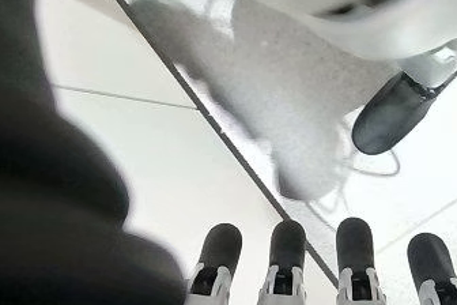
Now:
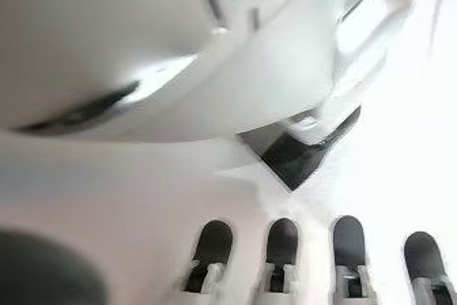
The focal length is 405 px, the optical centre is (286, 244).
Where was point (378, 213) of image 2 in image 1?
[334, 186]
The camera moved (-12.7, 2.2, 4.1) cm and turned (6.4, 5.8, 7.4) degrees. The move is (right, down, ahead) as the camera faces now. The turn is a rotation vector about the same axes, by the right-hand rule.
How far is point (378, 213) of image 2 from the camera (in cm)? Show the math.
Match in image 1: (334, 186)
Lens distortion: small
Without the rotation = (334, 186) rotated by (-6.4, -5.8, -7.4) degrees = (288, 229)
Shift in x = 288 - 378 = -90 px
Pixels from centre = 288 - 286 = 2 px
Depth = (focal length × move right - pixels from centre × move ahead) / shift = (405 × (-12.7) - 2 × 4.1) / (-90) = (-5143.5 - 8.2) / (-90) = -5151.7 / (-90) = 57.2 cm
